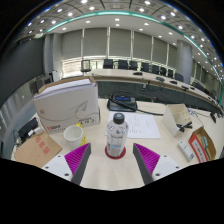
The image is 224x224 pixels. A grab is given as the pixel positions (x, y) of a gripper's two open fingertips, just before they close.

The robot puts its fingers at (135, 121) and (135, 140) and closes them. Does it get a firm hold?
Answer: No

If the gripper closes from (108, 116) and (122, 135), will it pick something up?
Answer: Yes

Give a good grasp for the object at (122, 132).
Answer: [[106, 119], [130, 125]]

